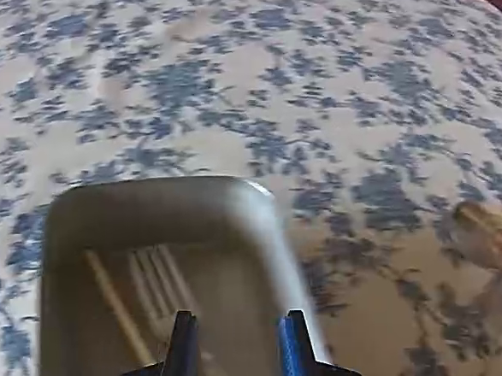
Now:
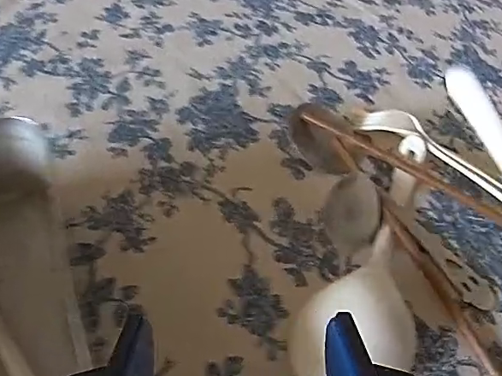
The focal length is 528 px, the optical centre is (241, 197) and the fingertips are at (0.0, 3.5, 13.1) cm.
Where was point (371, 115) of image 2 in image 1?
out of view
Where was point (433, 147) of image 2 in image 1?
out of view
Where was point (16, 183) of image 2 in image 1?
[222, 237]
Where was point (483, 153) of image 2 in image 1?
out of view
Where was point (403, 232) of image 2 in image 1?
out of view
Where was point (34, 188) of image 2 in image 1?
[241, 245]
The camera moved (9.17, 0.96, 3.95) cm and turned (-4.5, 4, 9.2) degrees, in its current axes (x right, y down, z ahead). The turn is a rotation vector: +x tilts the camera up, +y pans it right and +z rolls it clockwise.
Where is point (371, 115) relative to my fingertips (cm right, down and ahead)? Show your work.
In image 1: out of view, so can't triangulate
Depth by eye ~ 33.6 cm
Right of the camera ~ 8.5 cm
Down from the camera ~ -5.4 cm
From the fingertips = (right, down, depth) - fingertips = (8.5, -5.4, 33.6) - (0.0, 3.5, 13.1) = (8.5, -8.9, 20.5) cm
Between the fingers? no
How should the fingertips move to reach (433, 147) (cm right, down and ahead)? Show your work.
In image 1: out of view, so can't triangulate
Depth by eye ~ 30.8 cm
Right of the camera ~ 11.8 cm
Down from the camera ~ -3.1 cm
From the fingertips = (right, down, depth) - fingertips = (11.8, -3.1, 30.8) - (0.0, 3.5, 13.1) = (11.8, -6.6, 17.7) cm
Between the fingers? no
